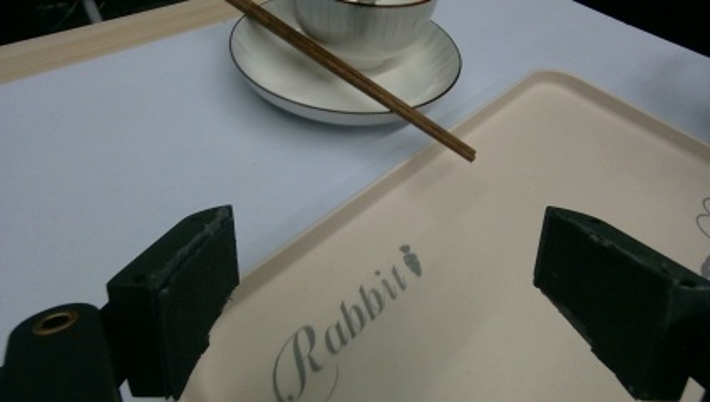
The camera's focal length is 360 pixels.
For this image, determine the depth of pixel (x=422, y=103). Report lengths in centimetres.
around 27.5 centimetres
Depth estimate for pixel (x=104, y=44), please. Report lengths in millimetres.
around 337 millimetres
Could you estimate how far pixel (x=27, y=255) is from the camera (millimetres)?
around 191 millimetres
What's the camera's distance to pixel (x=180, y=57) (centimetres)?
around 30.5 centimetres
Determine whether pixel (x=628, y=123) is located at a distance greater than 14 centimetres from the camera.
yes
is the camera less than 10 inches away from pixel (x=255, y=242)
yes
